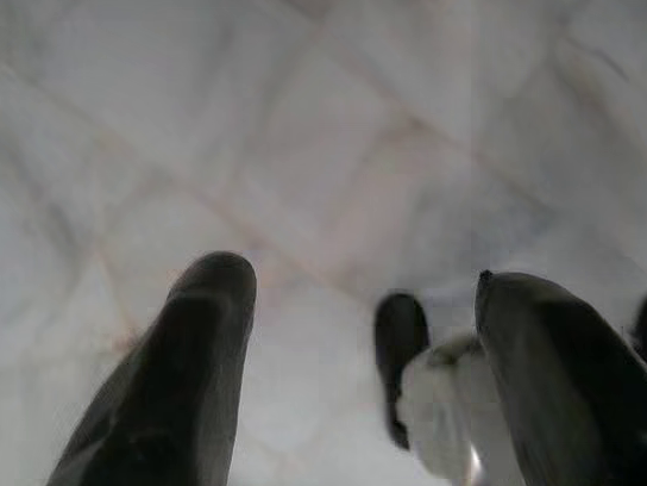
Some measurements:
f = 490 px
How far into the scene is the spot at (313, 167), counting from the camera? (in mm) 657 mm.
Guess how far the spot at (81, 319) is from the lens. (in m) 0.675 m.
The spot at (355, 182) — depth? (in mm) 654 mm.
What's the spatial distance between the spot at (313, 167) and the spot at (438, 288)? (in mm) 236 mm.
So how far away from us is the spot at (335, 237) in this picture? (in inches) 25.8 in.
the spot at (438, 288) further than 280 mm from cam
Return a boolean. True
